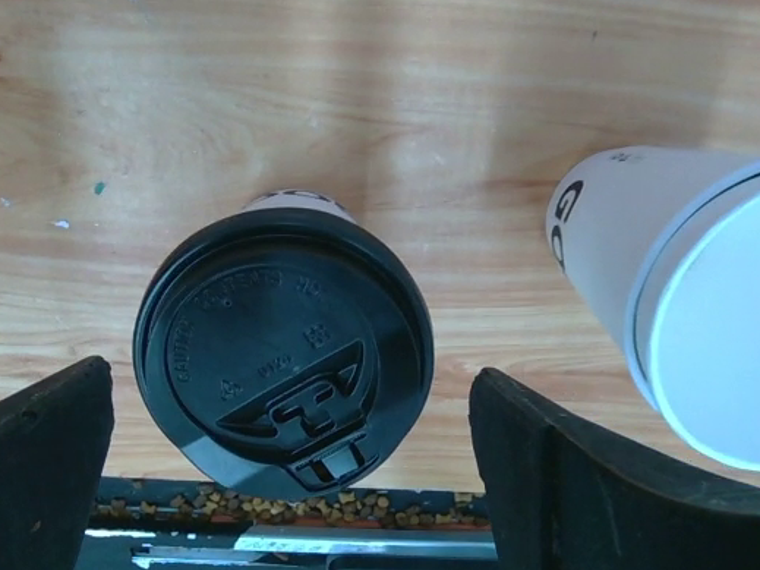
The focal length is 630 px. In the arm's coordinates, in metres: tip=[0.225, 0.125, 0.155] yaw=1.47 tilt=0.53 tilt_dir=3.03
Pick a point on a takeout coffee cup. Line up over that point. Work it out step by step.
Takeout coffee cup: at (749, 264)
Going straight down, the gripper lands at: (293, 333)
Gap right in the picture ≈ 0.116 m
Gap up in the picture ≈ 0.019 m
Picture right, in the arm's axes = (cos(yaw), sin(yaw)) = (cos(1.47), sin(1.47)) = (0.101, 0.995)
Picture up, in the arm's axes = (-sin(yaw), cos(yaw)) = (-0.995, 0.101)
Move = gap right * picture right + gap up * picture up = 0.116 * (0.101, 0.995) + 0.019 * (-0.995, 0.101) = (-0.007, 0.117) m
New position = tip + move = (0.225, 0.125) + (-0.007, 0.117) = (0.218, 0.242) m
Length of the move = sqrt((-0.007)^2 + 0.117^2) = 0.117 m
Lined up before moving (within 0.02 m)? 0.117 >= 0.02, so no
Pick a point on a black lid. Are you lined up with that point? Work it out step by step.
Black lid: at (283, 330)
Going straight down, the gripper lands at: (293, 333)
Gap right in the picture ≈ -0.003 m
Gap up in the picture ≈ 0.001 m
Picture right, in the arm's axes = (cos(yaw), sin(yaw)) = (cos(1.47), sin(1.47)) = (0.101, 0.995)
Picture up, in the arm's axes = (-sin(yaw), cos(yaw)) = (-0.995, 0.101)
Move = gap right * picture right + gap up * picture up = -0.003 * (0.101, 0.995) + 0.001 * (-0.995, 0.101) = (-0.001, -0.003) m
New position = tip + move = (0.225, 0.125) + (-0.001, -0.003) = (0.224, 0.122) m
Length of the move = sqrt((-0.001)^2 + (-0.003)^2) = 0.003 m
Lined up (within 0.02 m)? 0.003 < 0.02, so yes
